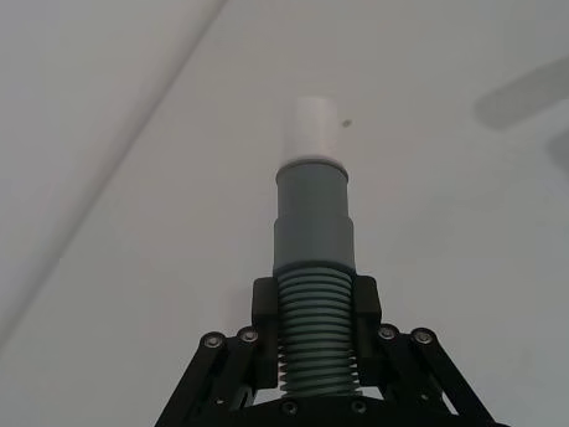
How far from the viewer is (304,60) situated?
38.0 centimetres

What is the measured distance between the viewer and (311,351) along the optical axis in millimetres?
157

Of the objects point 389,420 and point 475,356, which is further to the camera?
point 475,356

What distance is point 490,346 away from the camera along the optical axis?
0.228m

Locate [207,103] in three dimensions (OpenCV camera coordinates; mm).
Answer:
(-58, -83, 376)

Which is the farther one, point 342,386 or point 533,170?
point 533,170

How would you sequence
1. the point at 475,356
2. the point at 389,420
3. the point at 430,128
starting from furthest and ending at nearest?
the point at 430,128, the point at 475,356, the point at 389,420

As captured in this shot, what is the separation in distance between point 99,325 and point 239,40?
0.832ft

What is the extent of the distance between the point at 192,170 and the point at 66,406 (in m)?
0.165

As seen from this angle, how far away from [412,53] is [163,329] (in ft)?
0.855

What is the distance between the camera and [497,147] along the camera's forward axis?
299 millimetres

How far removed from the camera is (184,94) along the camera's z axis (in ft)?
1.267

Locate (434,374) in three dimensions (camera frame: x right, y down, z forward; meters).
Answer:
(0.044, 0.047, 0.138)

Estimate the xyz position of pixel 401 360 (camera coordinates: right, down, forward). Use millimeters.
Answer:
(35, 45, 145)

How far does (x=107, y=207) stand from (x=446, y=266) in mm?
223

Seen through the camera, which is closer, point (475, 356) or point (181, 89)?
point (475, 356)

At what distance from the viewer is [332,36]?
39.1 cm

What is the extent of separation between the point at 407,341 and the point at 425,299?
0.101m

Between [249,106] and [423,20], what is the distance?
15.3 centimetres

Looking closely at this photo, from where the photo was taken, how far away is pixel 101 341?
27.8cm

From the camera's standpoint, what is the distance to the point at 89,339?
28.0 centimetres

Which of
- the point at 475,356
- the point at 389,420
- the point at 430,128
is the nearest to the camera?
the point at 389,420

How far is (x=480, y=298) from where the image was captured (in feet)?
0.798
